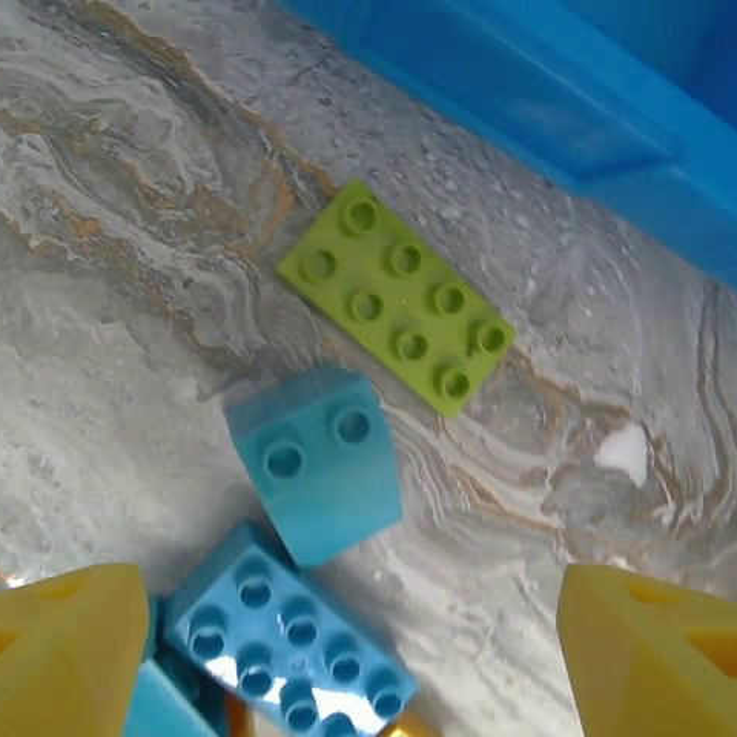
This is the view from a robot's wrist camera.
If the goal is to get the smooth blue plastic bin located at column 674, row 111 nearer the photo's vertical midline, should I tap its right or left side?
Answer:
Right
With pixel rows counted downward from the top edge, which has the smaller row number, the lime green brick located at column 360, row 264 or the light blue brick located at column 312, row 438?
Answer:
The lime green brick
To look directly at the smooth blue plastic bin located at column 674, row 111, should a person facing the camera head-on turn left or right?
Answer:
Left
